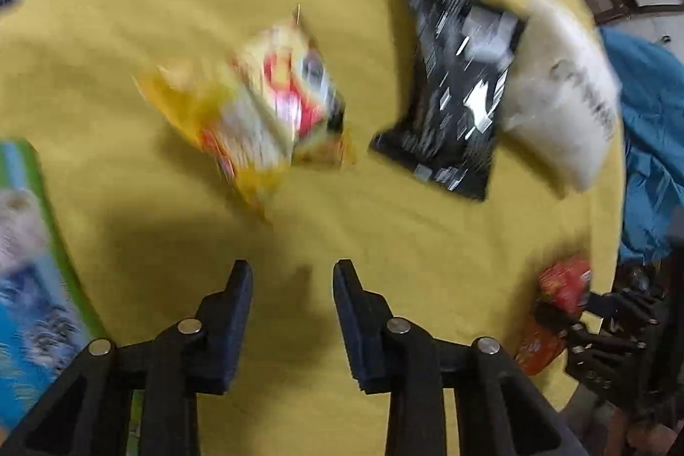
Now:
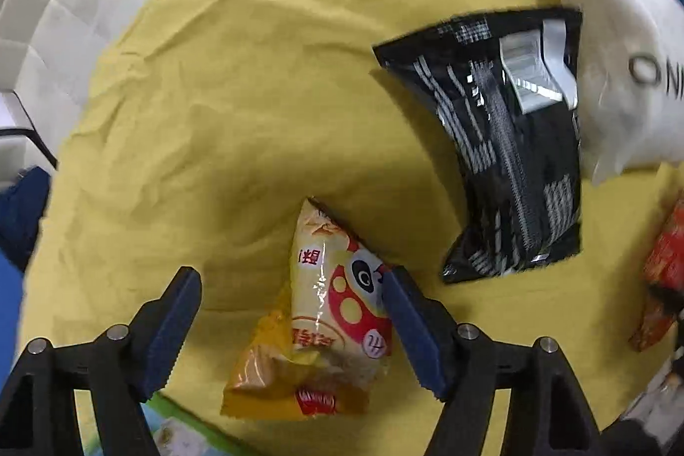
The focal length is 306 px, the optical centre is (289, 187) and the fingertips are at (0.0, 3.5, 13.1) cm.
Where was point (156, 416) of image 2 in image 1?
[19, 174]
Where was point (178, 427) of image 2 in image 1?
[34, 206]
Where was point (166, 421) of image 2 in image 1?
[25, 191]
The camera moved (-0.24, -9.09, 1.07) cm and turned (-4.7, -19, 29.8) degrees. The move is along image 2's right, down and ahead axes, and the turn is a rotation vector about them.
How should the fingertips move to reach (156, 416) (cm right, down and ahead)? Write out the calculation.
Match in image 1: (19, 174)
Lens distortion: too large to triangulate
Depth by eye ~ 14.3 cm
Right of the camera ~ -8.7 cm
Down from the camera ~ 15.0 cm
Offset = (right, down, depth) - fingertips = (-8.7, 15.0, 14.3) - (0.0, 3.5, 13.1) = (-8.7, 11.5, 1.2) cm
Is that point where the fingertips would close? no
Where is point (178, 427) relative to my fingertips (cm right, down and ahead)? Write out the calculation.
Match in image 1: (34, 206)
Lens distortion: too large to triangulate
Depth by eye ~ 14.2 cm
Right of the camera ~ -7.2 cm
Down from the camera ~ 15.5 cm
Offset = (right, down, depth) - fingertips = (-7.2, 15.5, 14.2) - (0.0, 3.5, 13.1) = (-7.2, 12.0, 1.1) cm
Is that point where the fingertips would close? no
